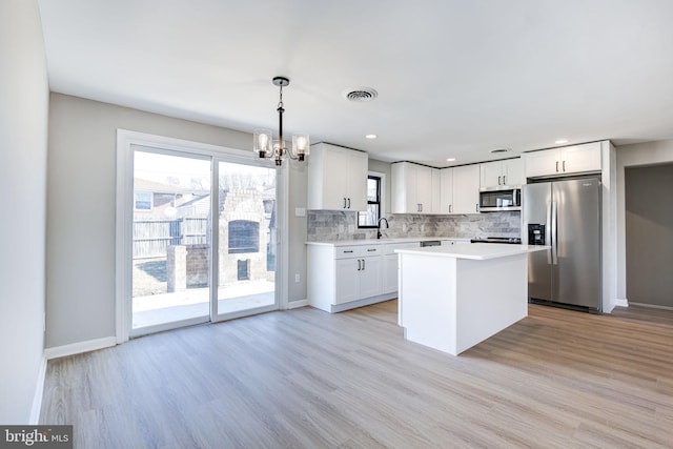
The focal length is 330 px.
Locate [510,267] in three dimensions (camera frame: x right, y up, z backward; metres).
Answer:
(1.97, -0.49, -3.71)

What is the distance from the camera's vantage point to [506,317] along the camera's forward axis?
3.67 meters

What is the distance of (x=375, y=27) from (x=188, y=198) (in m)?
2.84

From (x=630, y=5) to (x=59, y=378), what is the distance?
4.47 metres

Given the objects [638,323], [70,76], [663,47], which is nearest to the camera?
[663,47]

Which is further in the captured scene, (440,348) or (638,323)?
(638,323)

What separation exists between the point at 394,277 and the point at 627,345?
110 inches

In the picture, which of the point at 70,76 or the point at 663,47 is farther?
the point at 70,76

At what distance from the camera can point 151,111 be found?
3453 millimetres

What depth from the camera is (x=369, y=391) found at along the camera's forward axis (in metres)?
2.35

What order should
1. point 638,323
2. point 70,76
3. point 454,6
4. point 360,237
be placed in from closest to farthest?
point 454,6, point 70,76, point 638,323, point 360,237

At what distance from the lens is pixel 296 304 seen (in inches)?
184

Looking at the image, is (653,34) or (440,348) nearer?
(653,34)

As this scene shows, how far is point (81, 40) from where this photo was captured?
2.13m

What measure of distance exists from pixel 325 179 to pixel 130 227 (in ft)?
7.99

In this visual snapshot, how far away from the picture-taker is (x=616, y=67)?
7.97 feet

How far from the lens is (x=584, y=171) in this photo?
462cm

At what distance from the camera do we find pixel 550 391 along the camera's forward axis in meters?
2.35

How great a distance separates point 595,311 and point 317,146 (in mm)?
4437

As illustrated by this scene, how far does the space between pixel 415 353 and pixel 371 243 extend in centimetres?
206

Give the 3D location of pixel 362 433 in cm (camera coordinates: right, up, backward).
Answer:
(15, -120, -188)

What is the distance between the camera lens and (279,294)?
4.57 metres

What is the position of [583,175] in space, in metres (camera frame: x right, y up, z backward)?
(3.52, 0.70, -4.68)
